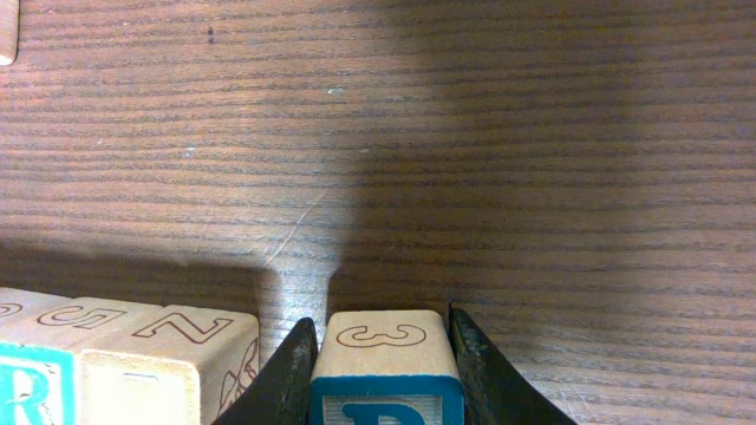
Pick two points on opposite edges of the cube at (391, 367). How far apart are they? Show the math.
True size ≈ 2.7 cm
Edge pixels: (314, 367), (455, 367)
Apparent size = 455 - 314 = 141 px
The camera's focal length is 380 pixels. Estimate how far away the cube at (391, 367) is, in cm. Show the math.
Distance from the camera = focal length × true size / apparent size = 380 × 2.7 / 141 = 7.3 cm
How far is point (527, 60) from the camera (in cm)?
9.4
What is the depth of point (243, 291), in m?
0.111
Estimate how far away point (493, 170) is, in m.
0.097
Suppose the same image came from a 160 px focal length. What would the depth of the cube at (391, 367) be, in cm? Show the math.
Distance from the camera = focal length × true size / apparent size = 160 × 2.7 / 141 = 3.1 cm
